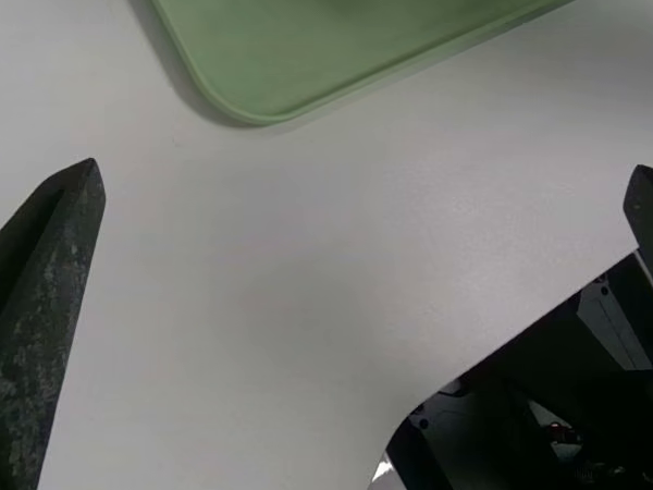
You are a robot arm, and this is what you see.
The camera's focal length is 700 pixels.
sensor-to-spot at pixel (94, 121) distance	29.0 cm
the spot at pixel (208, 446) depth estimate	28.7 cm
est. distance the spot at pixel (324, 481) to the spot at pixel (94, 121)	18.1 cm
camera range to the spot at pixel (68, 436)	26.8 cm
